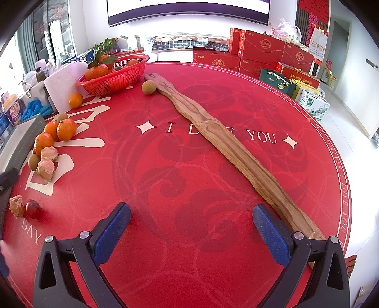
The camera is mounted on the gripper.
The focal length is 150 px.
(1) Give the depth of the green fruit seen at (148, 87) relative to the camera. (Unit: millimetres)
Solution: Estimated at 216 millimetres.
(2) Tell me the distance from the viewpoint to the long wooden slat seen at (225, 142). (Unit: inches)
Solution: The depth is 6 inches.
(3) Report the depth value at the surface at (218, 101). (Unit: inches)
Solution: About 9 inches from the camera.
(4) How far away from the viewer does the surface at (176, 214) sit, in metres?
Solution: The surface at (176, 214) sits about 0.11 metres away.
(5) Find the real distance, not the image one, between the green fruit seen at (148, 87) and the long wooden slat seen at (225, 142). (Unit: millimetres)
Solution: Somewhere around 162 millimetres.
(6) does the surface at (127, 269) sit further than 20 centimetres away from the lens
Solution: no
